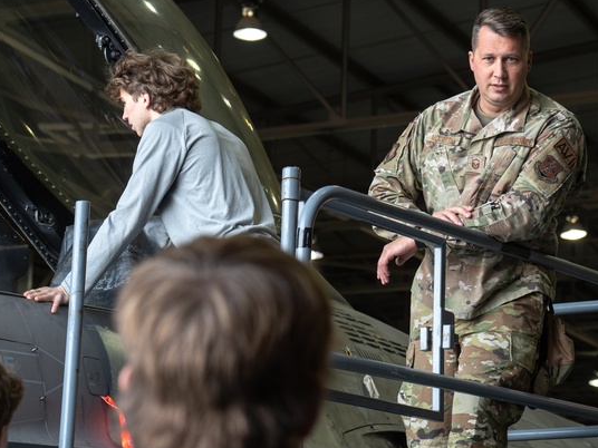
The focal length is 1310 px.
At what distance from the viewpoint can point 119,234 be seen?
180 inches

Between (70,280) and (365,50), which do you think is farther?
(365,50)

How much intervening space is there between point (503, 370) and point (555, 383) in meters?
0.56

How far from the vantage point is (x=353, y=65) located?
22542 millimetres

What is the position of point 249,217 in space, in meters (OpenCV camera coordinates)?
(-0.18, -0.02, 4.65)

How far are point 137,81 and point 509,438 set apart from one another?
238 cm

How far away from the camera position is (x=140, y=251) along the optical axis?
16.8 ft

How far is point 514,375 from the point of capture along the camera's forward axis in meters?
4.92

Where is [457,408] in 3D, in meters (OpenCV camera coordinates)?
(0.59, 0.69, 4.84)

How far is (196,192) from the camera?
4.63 metres

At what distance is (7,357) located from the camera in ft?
16.2

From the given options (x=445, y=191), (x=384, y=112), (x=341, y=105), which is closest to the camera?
(x=445, y=191)

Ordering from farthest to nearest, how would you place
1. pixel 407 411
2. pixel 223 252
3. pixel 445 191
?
pixel 445 191
pixel 407 411
pixel 223 252

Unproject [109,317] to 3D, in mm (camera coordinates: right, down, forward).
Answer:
(-795, 392, 5536)

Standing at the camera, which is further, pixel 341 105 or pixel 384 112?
pixel 384 112

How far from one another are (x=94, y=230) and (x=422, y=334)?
1683 millimetres

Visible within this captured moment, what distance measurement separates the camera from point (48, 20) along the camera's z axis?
19.5ft

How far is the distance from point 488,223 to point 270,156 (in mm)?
21391

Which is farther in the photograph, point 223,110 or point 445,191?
point 223,110

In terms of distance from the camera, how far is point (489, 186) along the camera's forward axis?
5.23m

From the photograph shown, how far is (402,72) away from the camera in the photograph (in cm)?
2294

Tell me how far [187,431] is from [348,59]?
20859 millimetres

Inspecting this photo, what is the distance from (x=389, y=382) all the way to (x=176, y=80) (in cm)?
325
